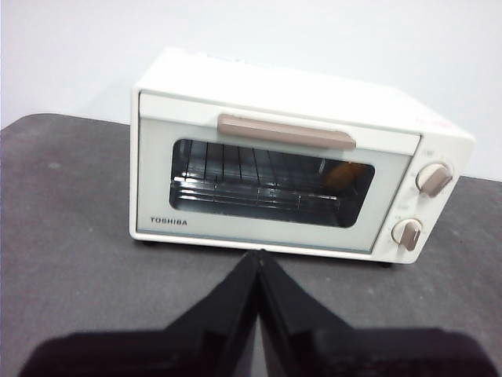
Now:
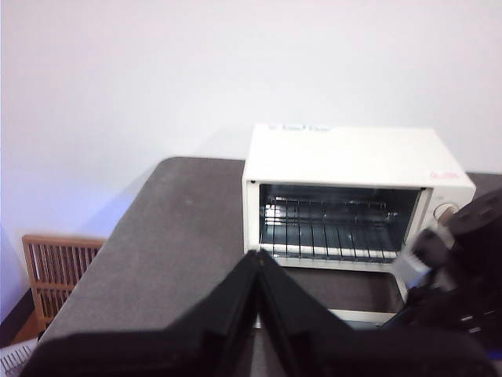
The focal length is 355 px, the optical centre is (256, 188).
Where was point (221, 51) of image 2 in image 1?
out of view
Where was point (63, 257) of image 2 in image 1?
out of view
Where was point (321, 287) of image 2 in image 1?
hidden
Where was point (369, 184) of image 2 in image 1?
[335, 121]
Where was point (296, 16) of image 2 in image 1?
out of view
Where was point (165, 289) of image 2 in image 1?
out of view
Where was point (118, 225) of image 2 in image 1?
out of view
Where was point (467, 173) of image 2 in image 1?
hidden
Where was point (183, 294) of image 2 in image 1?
[4, 298]
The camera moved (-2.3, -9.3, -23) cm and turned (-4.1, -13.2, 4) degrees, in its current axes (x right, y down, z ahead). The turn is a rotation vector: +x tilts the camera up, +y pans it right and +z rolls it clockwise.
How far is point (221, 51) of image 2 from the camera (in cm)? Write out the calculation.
In image 1: out of view, so can't triangulate
Estimated depth: about 86.7 cm
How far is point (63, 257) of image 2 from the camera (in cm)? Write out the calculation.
In image 1: out of view, so can't triangulate
Estimated depth: about 123.2 cm
